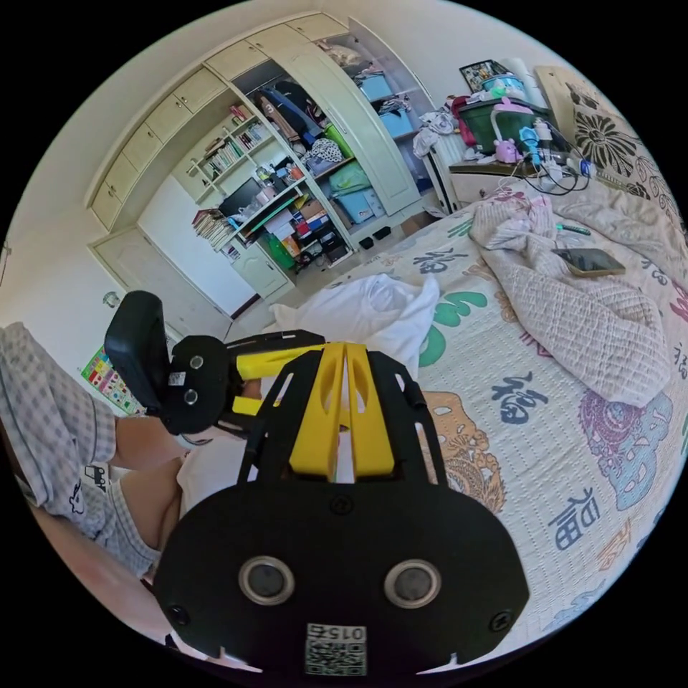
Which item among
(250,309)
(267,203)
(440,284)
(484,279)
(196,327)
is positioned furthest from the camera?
(250,309)

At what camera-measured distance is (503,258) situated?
0.204 m

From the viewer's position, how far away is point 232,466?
0.279 m

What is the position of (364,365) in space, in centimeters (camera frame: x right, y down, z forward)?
(1.0, 0.9, 10.1)

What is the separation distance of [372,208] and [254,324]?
1.614 meters

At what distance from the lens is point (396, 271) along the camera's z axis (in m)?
0.390

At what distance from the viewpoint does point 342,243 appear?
1.611 metres

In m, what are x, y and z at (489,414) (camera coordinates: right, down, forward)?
(0.137, 0.063, 0.156)

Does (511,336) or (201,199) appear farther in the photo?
(201,199)

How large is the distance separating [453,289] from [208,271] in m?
2.622

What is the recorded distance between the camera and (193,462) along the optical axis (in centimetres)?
34.7

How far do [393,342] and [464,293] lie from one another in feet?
0.411

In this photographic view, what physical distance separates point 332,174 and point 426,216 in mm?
857

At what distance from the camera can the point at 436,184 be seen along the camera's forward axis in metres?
0.947

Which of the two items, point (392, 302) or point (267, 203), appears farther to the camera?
point (267, 203)

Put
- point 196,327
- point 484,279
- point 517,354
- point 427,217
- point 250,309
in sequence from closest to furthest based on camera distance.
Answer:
point 517,354 < point 484,279 < point 427,217 < point 196,327 < point 250,309

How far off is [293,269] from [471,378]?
85.85 inches

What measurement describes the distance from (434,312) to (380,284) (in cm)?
15.3

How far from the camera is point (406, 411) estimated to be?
2.95 inches

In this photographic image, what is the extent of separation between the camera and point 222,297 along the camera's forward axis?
89.32 inches

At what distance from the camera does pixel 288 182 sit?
4.298ft

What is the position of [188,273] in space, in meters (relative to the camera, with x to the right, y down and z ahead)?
(-1.915, -0.908, 1.922)

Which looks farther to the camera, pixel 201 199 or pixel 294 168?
pixel 201 199
